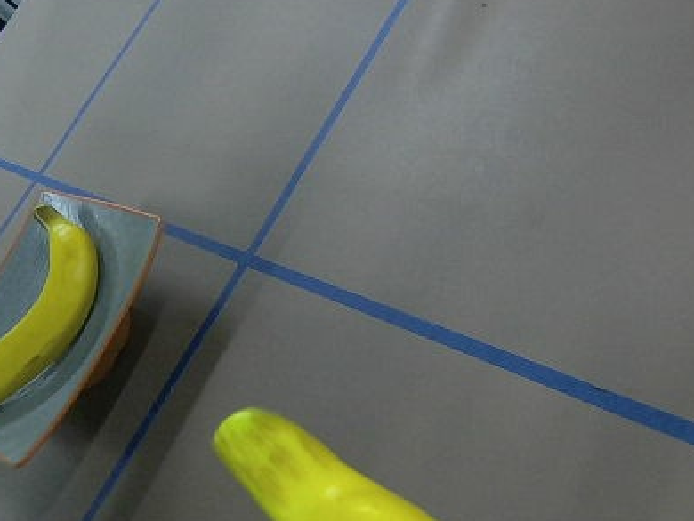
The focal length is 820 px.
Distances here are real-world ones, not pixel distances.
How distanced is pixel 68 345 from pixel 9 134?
489 mm

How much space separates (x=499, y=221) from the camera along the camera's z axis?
509mm

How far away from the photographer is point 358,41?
69.0cm

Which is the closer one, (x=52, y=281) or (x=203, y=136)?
(x=52, y=281)

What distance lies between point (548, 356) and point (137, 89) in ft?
1.97

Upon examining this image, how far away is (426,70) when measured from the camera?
2.038 feet

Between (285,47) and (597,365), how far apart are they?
0.45m

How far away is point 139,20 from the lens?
96.9cm

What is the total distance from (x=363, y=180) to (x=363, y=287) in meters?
0.09

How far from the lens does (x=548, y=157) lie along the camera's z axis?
1.677 ft

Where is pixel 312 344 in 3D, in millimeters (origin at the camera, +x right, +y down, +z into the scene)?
(-23, 56, 551)

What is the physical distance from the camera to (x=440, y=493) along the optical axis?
17.35 inches

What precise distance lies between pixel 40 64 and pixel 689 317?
932 millimetres

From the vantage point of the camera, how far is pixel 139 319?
0.68 m

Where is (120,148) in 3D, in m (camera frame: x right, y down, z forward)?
(-0.233, -0.115, 0.844)

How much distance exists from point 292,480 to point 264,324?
16.52 inches

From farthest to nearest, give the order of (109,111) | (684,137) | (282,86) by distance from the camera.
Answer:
(109,111)
(282,86)
(684,137)

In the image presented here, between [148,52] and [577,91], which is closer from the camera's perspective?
[577,91]

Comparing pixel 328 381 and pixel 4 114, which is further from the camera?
pixel 4 114

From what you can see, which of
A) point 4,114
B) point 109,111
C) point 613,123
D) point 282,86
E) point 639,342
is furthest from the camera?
point 4,114

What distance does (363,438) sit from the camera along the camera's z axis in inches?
19.25

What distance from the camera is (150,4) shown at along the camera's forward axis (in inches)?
38.37

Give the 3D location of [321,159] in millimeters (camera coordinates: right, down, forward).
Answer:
(-20, -79, 643)
